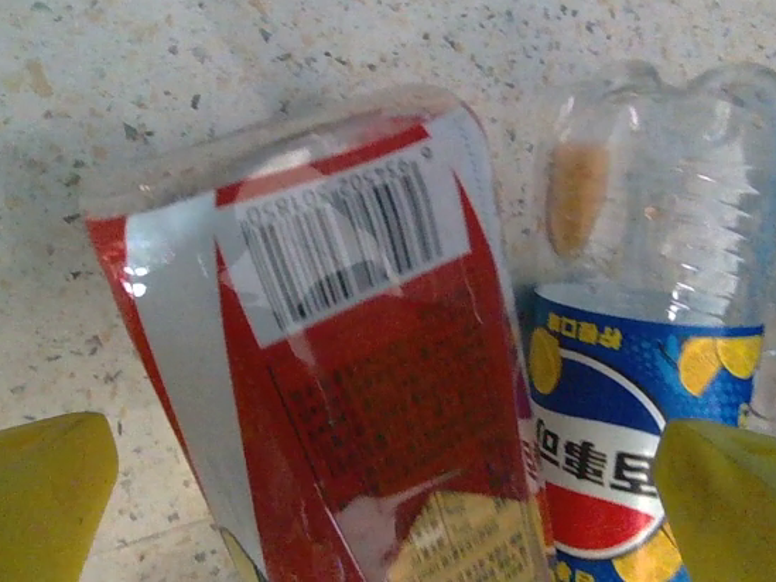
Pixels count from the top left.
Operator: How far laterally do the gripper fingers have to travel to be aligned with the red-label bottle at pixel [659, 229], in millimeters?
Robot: Right: 68 mm.
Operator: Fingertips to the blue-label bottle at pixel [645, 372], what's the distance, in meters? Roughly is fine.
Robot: Around 0.07 m.
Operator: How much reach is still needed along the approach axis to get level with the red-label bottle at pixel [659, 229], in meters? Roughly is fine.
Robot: Around 0.06 m.
